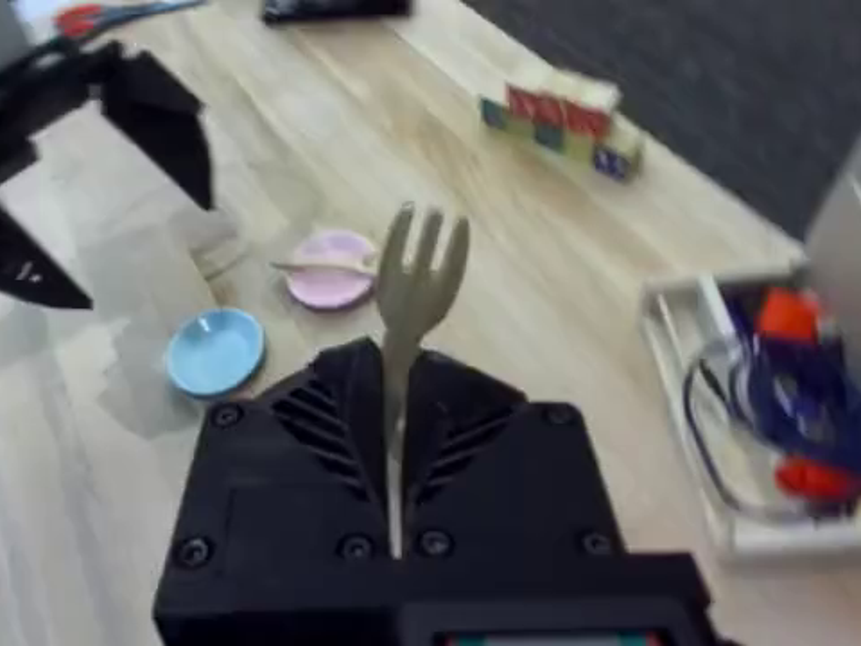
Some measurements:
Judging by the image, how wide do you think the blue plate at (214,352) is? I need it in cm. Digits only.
7.8
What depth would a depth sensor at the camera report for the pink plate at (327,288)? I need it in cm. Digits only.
54.5
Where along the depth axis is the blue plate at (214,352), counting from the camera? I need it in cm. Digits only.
52.6
